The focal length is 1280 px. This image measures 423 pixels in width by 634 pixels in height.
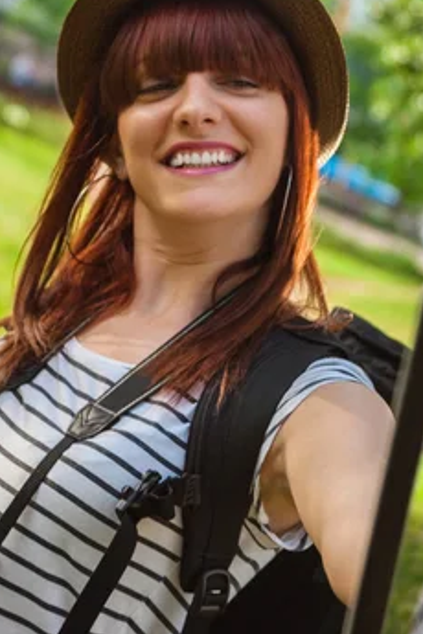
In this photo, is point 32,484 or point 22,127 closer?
point 32,484

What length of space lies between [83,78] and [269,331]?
672 mm

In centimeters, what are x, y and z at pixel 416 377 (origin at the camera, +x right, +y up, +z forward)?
(17, -5, 109)

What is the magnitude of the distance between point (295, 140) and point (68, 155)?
425 millimetres

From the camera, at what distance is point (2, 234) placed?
13575 mm

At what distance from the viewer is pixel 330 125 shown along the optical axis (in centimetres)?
215

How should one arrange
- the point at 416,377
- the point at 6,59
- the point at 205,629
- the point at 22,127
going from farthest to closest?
1. the point at 6,59
2. the point at 22,127
3. the point at 205,629
4. the point at 416,377

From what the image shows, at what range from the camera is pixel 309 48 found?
6.71ft

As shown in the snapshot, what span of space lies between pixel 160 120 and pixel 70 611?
74 cm

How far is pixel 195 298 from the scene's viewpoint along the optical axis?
2.01 m

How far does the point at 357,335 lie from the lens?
201cm

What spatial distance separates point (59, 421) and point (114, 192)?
60 centimetres

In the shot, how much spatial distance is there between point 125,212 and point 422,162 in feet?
131

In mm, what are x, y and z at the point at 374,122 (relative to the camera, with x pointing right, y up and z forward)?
(6023, 7210, 46984)

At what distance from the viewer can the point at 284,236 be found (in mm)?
2024

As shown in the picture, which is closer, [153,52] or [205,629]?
[205,629]

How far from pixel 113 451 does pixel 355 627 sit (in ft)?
2.26

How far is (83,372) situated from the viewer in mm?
1933

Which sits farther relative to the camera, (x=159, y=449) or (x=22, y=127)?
(x=22, y=127)

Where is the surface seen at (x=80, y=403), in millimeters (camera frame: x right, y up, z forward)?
(-192, -126, 1873)

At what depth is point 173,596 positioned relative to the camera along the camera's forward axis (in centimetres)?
179

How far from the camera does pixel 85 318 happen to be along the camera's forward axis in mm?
2095

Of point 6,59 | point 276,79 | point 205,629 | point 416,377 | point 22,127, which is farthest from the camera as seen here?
point 6,59
